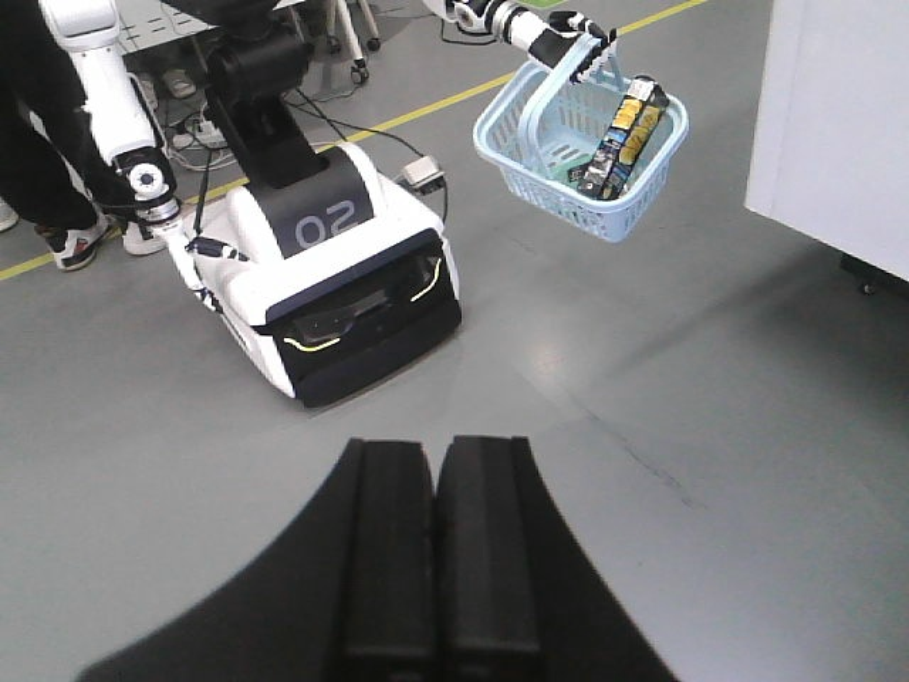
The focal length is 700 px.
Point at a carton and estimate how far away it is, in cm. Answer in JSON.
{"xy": [632, 125], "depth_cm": 104.8}
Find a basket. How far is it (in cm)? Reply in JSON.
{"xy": [590, 212], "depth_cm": 107.2}
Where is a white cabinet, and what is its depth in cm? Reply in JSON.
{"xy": [837, 128], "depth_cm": 95.9}
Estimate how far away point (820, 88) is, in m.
0.954
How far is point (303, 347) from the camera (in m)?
1.309
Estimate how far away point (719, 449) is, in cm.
119.8
